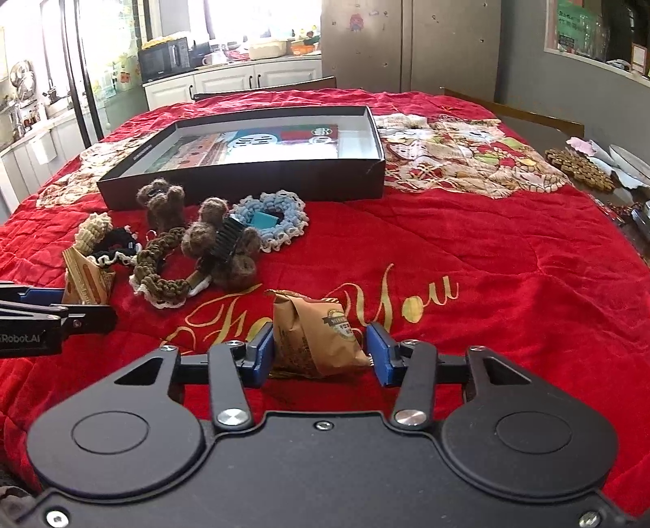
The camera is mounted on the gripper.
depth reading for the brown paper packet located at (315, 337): 0.120 m
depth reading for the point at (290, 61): 1.606 m
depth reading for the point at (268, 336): 0.114 m
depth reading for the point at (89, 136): 1.441 m
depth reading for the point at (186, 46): 1.541 m
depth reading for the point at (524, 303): 0.170 m
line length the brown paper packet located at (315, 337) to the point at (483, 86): 1.664 m
